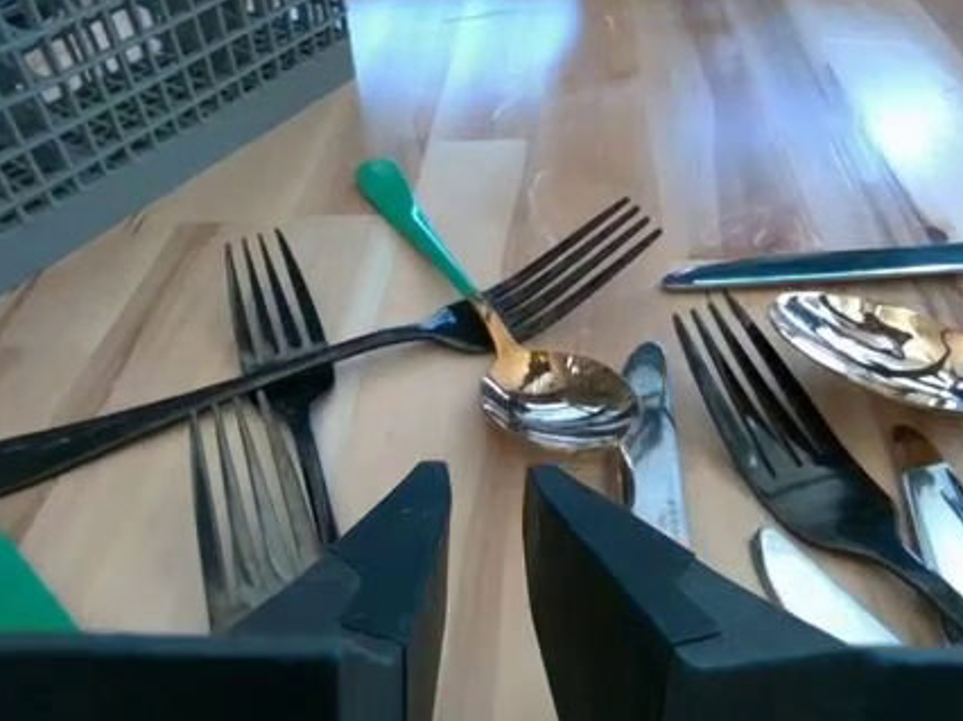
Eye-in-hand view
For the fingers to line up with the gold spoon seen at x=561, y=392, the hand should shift 2.5 cm right.
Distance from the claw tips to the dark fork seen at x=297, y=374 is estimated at 11.8 cm.
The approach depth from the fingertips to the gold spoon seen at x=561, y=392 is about 7.7 cm.
